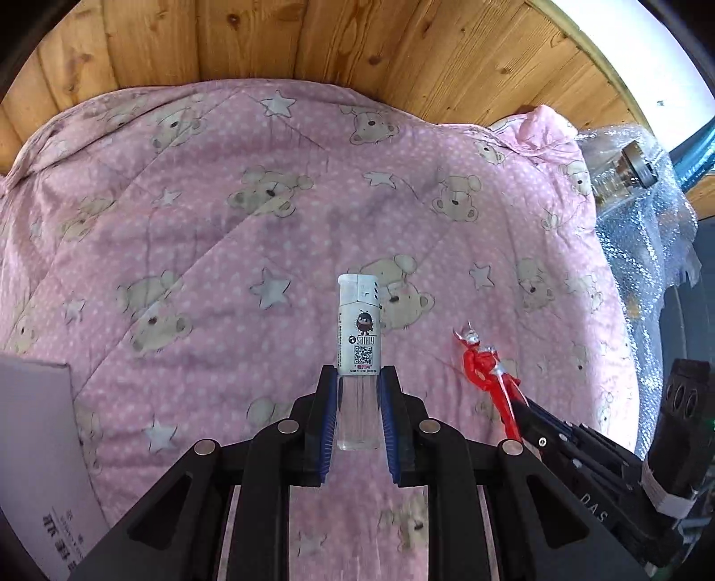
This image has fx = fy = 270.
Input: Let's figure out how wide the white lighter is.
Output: 0.019m
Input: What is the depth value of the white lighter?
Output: 0.128m
